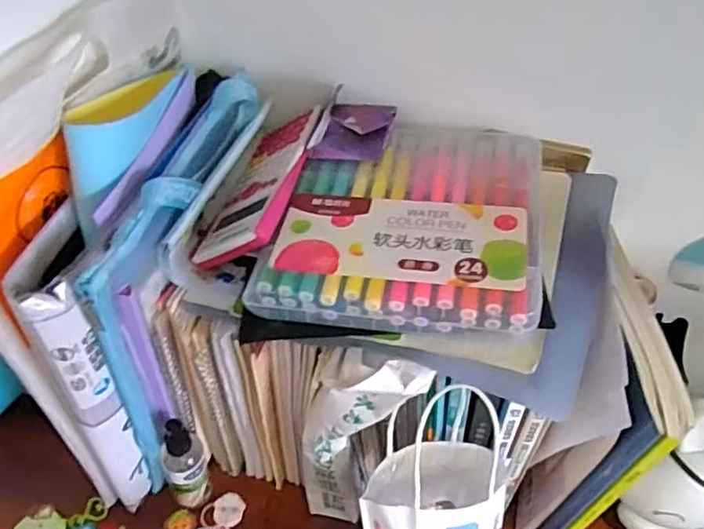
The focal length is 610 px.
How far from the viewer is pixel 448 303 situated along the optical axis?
374mm

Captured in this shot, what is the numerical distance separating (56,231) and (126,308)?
0.220ft

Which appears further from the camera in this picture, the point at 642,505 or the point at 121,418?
the point at 642,505

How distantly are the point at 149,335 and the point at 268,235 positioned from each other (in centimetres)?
12.4

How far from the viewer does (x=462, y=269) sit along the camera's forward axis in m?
0.382

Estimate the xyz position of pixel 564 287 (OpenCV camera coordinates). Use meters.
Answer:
(0.152, 0.016, 0.435)

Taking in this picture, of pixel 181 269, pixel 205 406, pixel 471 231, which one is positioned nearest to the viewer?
pixel 471 231

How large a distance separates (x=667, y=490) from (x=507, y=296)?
285 mm

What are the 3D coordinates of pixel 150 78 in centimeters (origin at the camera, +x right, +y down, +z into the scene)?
(-15.2, -14.0, 46.1)

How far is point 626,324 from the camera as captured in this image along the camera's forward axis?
43.6 centimetres

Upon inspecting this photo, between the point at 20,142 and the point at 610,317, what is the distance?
1.272ft

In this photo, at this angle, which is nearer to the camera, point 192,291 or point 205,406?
point 192,291

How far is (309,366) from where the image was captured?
44.4 cm

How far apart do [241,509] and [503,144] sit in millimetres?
428

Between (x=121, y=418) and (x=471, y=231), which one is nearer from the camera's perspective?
(x=471, y=231)

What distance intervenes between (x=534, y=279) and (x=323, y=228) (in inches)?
5.62

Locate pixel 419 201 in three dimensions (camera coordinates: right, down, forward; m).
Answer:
(0.048, -0.045, 0.432)

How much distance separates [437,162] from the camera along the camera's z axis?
1.520ft

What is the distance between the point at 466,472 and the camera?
51.6cm

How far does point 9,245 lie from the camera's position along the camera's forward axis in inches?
15.07

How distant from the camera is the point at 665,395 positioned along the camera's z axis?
401 mm

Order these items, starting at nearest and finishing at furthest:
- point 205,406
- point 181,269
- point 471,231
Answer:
1. point 471,231
2. point 181,269
3. point 205,406

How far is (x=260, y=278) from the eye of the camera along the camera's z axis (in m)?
0.402
